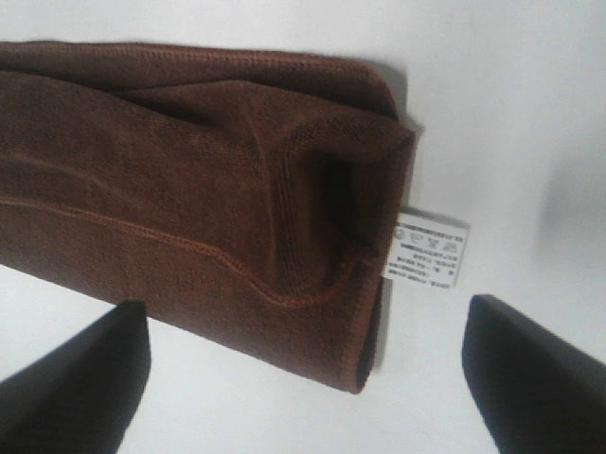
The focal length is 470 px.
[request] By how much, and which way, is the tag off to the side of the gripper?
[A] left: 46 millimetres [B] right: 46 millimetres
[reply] [B] right: 46 millimetres
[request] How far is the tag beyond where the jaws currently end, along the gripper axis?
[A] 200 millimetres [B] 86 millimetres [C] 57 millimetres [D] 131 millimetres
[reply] [C] 57 millimetres
